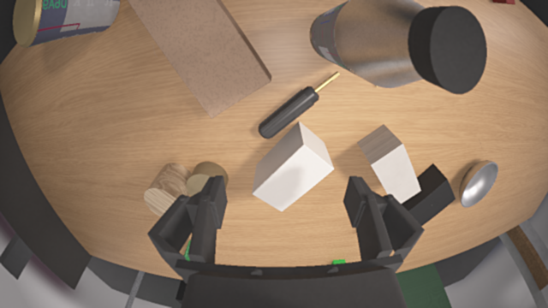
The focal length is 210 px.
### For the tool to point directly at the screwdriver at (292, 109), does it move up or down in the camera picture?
up

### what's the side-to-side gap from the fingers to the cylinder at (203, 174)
left: 3.8 inches

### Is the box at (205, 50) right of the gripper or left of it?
left

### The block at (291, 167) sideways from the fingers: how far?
right: 0.3 inches

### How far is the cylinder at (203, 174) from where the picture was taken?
9.8 inches

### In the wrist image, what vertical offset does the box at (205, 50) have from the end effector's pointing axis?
up: 3.8 inches

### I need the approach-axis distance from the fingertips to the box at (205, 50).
3.0 inches

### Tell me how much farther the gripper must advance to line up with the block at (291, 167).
2.1 inches

